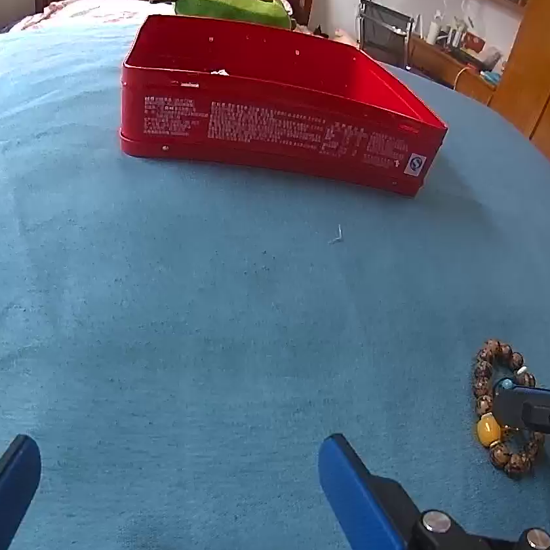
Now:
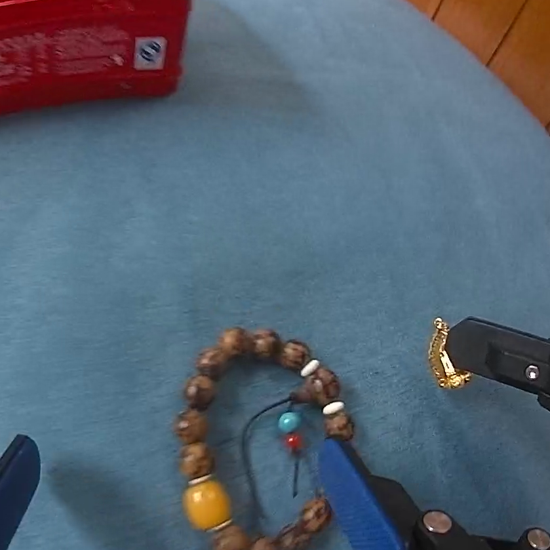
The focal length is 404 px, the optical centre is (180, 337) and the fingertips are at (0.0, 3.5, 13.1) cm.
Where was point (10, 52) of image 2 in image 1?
[340, 133]
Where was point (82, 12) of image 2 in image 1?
[390, 124]
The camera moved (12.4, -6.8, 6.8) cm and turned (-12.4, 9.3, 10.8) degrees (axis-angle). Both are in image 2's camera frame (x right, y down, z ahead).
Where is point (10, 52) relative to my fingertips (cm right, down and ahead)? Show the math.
Same point in image 1: (340, 133)
Lens distortion: too large to triangulate
Depth by eye ≈ 14.7 cm
Right of the camera ≈ -8.3 cm
Down from the camera ≈ -13.9 cm
From the fingertips = (right, down, depth) − fingertips = (-8.3, -13.9, 14.7) − (0.0, 3.5, 13.1) = (-8.3, -17.4, 1.6) cm
Between the fingers? no
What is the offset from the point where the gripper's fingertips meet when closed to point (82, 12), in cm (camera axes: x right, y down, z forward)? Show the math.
Same point in image 1: (390, 124)
Lens distortion: too large to triangulate
Depth by eye ≈ 13.9 cm
Right of the camera ≈ -4.6 cm
Down from the camera ≈ -15.2 cm
From the fingertips = (right, down, depth) − fingertips = (-4.6, -15.2, 13.9) − (0.0, 3.5, 13.1) = (-4.6, -18.7, 0.8) cm
Between the fingers? no
